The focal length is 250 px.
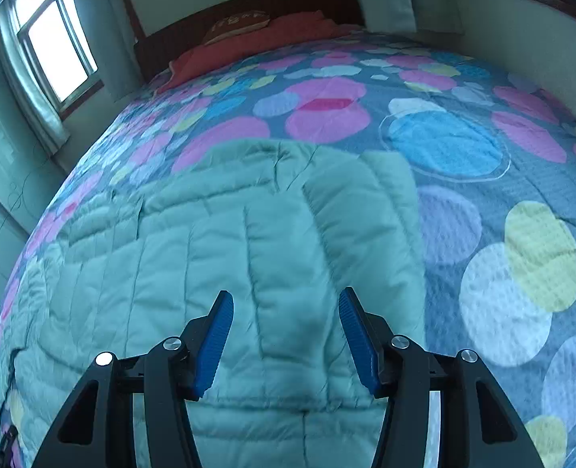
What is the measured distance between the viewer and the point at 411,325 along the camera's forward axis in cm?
11.5

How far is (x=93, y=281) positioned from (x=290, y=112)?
0.348 meters

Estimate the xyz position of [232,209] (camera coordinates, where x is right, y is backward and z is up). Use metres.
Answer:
(-0.048, -0.209, 0.021)

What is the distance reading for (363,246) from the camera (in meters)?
0.150

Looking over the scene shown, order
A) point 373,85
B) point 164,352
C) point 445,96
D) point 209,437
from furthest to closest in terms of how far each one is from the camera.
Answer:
point 373,85 → point 445,96 → point 209,437 → point 164,352

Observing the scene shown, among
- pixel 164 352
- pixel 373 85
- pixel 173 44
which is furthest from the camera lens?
pixel 173 44

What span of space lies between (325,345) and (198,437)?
0.312 feet

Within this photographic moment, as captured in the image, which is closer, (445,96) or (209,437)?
(209,437)

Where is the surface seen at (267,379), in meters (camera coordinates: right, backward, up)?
(-0.011, -0.119, -0.081)

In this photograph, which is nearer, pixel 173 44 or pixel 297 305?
pixel 297 305

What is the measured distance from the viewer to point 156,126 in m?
0.533

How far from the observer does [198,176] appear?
0.253 meters

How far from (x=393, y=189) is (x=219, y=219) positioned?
142mm

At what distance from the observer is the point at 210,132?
37.3cm

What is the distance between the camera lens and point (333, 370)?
0.369ft

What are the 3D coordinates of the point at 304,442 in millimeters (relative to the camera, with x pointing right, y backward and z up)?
(8, -91, -105)

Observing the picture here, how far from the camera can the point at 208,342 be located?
7.8 centimetres

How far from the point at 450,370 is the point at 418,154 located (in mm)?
221

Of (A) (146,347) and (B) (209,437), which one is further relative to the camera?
(A) (146,347)

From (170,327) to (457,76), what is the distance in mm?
628

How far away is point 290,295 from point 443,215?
138mm

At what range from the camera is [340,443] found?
86mm

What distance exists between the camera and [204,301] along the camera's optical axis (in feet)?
0.528
